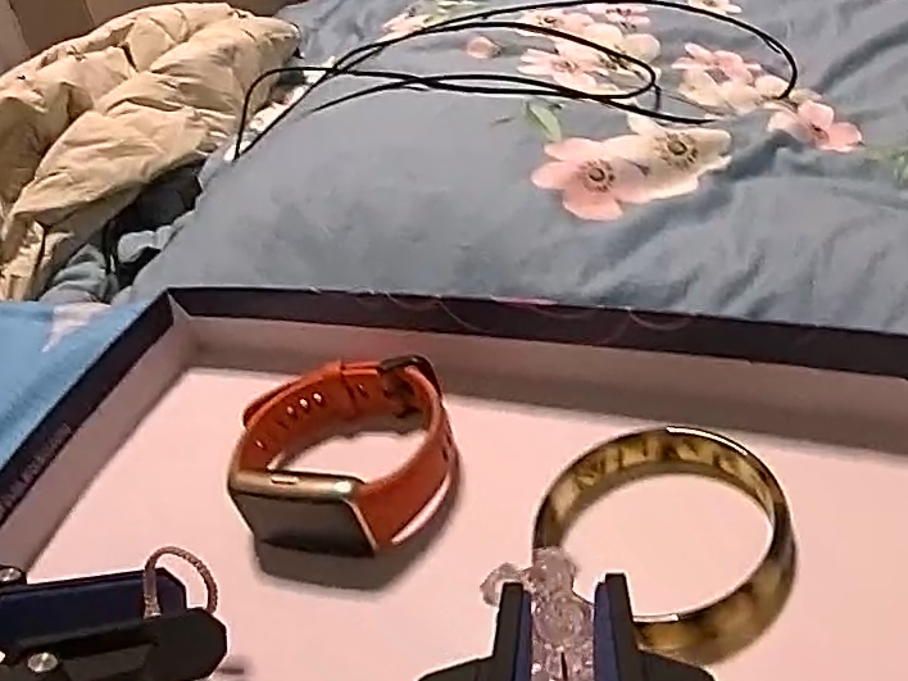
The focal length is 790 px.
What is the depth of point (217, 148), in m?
0.78
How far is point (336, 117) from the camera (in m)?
0.55
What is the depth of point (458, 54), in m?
0.60
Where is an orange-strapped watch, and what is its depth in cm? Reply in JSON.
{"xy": [291, 507], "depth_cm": 19.6}
